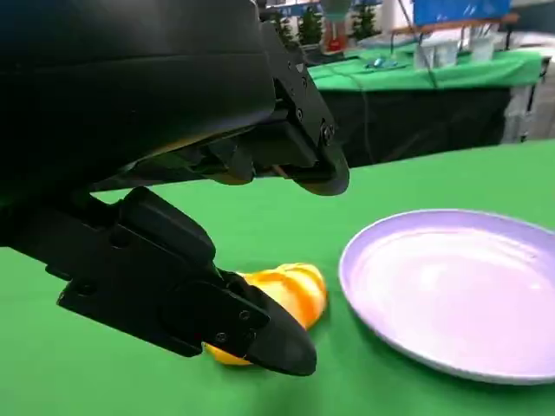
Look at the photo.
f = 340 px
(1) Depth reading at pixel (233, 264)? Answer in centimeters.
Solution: About 36.3 centimetres.
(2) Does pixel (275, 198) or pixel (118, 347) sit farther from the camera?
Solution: Pixel (275, 198).
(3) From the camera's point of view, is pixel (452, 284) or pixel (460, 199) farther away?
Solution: Pixel (460, 199).
